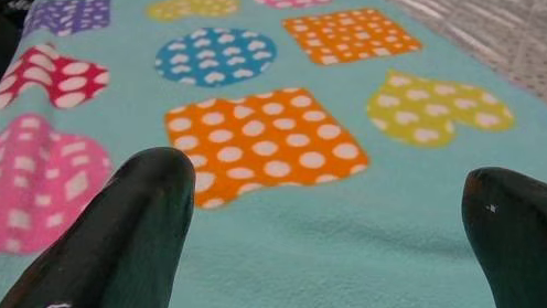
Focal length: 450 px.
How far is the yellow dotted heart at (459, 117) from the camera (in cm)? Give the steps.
Real size ≈ 12.3 cm
Endpoints: (369, 101), (510, 127)
Apparent size = sqrt((510 - 369)^2 + (127 - 101)^2) = 143 px
Depth = focal length * real size / apparent size = 450 * 12.3 / 143 = 38.7 cm
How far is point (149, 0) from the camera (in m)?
0.638
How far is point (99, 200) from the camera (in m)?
0.076
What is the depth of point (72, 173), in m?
0.326
